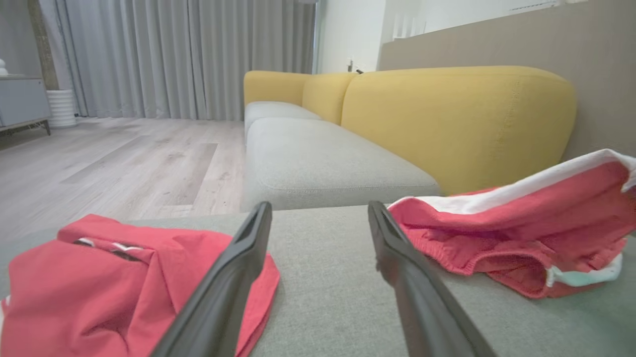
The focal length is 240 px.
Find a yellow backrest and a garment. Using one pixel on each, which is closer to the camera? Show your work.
Yellow backrest: at (475, 122), depth ≈ 67.6 cm
Garment: at (533, 232), depth ≈ 25.2 cm
Compare the depths: 25.2 < 67.6
Closer: garment
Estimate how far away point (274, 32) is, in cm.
307.5
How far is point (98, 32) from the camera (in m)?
2.560
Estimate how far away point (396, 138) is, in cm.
102.8
